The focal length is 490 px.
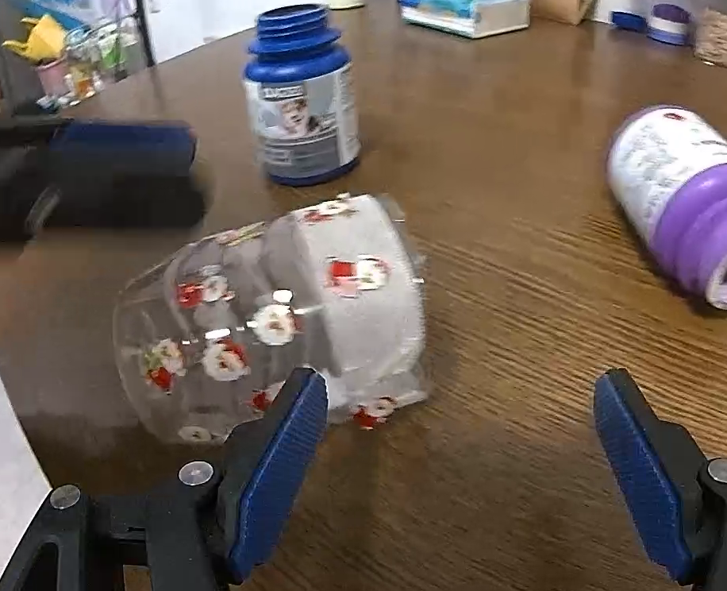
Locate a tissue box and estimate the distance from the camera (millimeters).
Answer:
[469,5], 457 millimeters

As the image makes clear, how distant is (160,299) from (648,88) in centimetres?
43.2

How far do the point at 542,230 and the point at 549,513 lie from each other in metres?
0.143

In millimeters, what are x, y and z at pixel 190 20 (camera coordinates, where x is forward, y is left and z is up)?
(1292, 584, 826)

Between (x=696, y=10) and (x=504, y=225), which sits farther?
(x=696, y=10)

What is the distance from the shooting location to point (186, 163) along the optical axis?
0.105 meters

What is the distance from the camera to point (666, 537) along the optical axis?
6.1 centimetres

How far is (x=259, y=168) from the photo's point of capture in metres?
0.301

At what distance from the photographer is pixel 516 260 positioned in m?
0.213

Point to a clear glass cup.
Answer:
(278, 318)

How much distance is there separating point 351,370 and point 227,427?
1.65 inches

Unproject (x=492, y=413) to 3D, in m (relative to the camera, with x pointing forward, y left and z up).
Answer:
(0.160, -0.043, -0.041)

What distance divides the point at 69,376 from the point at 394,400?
0.151 meters

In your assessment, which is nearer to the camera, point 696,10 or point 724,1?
point 724,1

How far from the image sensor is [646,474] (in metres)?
0.073

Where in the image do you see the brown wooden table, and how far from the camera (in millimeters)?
(548, 501), 133 millimeters

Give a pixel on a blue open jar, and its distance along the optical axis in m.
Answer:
[304, 96], 0.239 m

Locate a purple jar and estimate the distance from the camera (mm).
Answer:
(695, 203), 153 mm

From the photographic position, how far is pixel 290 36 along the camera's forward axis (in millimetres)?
226

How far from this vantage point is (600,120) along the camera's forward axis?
31.4 cm

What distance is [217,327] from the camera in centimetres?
12.8

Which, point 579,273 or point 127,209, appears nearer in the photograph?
point 127,209
